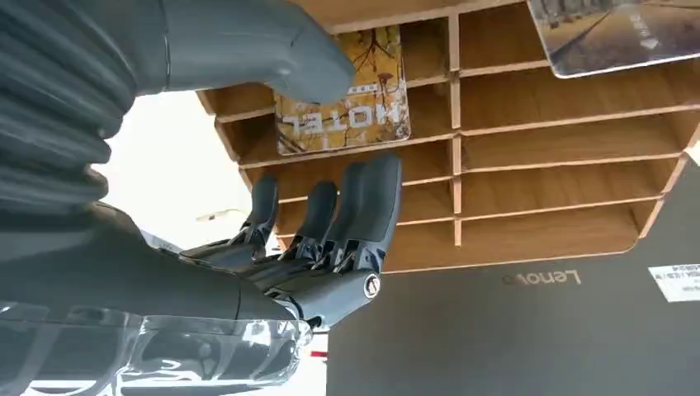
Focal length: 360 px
Estimate depth: the spot at column 365, row 353. Use a full sentence. Answer: As far as I can tell, the spot at column 365, row 353 is 28.0 cm from the camera.
Which is at a greater distance from the camera, the spot at column 550, row 178 or the spot at column 616, row 273? Use a full sentence. Answer: Out of the spot at column 550, row 178 and the spot at column 616, row 273, the one further from the camera is the spot at column 616, row 273.
Give an estimate of the distance between the spot at column 208, row 162 and the spot at column 511, row 172. Reply in plain English. Answer: Straight-line distance, the spot at column 208, row 162 to the spot at column 511, row 172: 28.0 cm.
What is the depth value of the spot at column 208, row 162? Use a full sentence. Answer: The estimated depth of the spot at column 208, row 162 from the camera is 35.4 cm.
Work out how far the spot at column 216, row 159 is from the camera's viewpoint. Use a full sentence. Answer: In this image, the depth of the spot at column 216, row 159 is roughly 35.0 cm.
Please estimate how far the spot at column 616, row 273 lies from the spot at column 550, row 178. Use a full sentence. Answer: A string stretched from the spot at column 616, row 273 to the spot at column 550, row 178 would measure 16.2 cm.
At what distance from the camera does the spot at column 642, row 211 appear? Use a full sentence. Answer: Seen from the camera, the spot at column 642, row 211 lies at a depth of 19.1 cm.
